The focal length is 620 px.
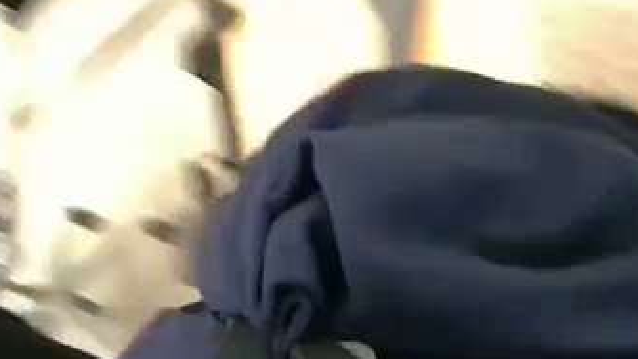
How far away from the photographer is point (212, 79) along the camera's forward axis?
0.455 meters

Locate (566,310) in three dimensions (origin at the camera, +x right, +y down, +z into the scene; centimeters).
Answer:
(4.2, 2.3, 11.5)

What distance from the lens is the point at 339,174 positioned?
0.109m

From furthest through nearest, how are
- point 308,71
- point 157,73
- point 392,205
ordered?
point 157,73
point 308,71
point 392,205

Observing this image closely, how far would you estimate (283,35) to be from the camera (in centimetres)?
42.2

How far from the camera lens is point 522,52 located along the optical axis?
32.0cm

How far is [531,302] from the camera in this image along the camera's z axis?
113mm

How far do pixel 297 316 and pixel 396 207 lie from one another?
27 mm

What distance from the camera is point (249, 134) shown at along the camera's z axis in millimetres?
411

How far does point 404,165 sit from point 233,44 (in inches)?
14.10

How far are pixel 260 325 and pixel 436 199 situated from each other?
0.038m

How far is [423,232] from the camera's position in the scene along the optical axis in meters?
0.109

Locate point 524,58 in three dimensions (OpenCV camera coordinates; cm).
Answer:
(9.4, -5.6, 31.9)

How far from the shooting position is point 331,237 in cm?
10.3

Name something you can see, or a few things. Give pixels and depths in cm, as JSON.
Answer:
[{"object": "navy cloth", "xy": [491, 214], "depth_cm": 11.6}]

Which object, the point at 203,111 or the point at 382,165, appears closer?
the point at 382,165

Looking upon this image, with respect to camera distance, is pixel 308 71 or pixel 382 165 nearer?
pixel 382 165

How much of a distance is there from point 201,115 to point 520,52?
223 millimetres
